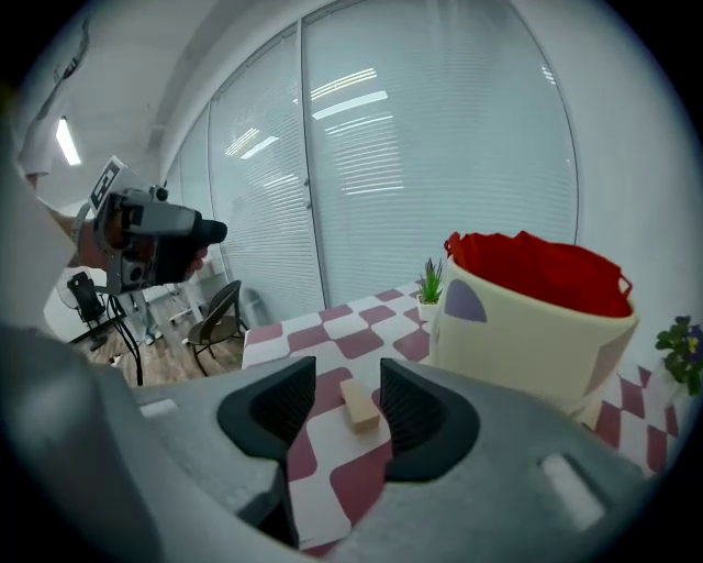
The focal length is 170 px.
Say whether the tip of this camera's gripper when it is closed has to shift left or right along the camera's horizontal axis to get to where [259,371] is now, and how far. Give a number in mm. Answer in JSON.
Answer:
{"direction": "left", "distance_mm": 36}

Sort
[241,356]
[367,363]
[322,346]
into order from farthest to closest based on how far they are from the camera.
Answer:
[241,356] → [322,346] → [367,363]

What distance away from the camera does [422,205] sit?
0.541 metres

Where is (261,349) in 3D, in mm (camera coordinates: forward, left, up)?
(294, 176, -139)

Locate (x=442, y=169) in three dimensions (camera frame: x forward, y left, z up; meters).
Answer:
(0.468, -0.316, 0.376)

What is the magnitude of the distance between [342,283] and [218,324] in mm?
1057

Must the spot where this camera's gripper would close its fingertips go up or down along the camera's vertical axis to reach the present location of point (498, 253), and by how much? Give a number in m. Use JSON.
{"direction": "up", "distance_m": 0.084}

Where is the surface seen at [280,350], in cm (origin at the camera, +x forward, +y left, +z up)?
(29.2, 13.4, -13.7)

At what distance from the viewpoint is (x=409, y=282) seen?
65.5 centimetres

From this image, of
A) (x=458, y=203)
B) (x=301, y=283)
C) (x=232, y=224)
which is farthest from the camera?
(x=232, y=224)

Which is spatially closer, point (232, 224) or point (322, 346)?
point (322, 346)

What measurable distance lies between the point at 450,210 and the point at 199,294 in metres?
2.699

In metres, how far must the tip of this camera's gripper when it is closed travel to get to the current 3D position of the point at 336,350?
0.202

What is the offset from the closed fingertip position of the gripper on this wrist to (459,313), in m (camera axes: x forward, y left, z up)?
(-0.002, -0.085, 0.028)

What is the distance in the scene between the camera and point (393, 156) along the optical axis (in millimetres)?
522

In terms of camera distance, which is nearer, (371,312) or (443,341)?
(443,341)

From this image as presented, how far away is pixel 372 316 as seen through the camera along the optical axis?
39.2 centimetres

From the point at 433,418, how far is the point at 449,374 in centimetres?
2.7

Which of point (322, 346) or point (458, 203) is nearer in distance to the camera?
point (322, 346)

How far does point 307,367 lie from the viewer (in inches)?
3.32

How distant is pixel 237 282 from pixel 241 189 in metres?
0.652

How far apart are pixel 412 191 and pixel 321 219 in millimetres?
415

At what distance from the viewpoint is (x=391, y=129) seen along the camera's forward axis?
484mm

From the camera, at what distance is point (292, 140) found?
64.8 cm

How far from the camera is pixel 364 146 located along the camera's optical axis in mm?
551

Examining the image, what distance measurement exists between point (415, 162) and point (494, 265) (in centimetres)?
52.5

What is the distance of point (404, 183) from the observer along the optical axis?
0.541 m
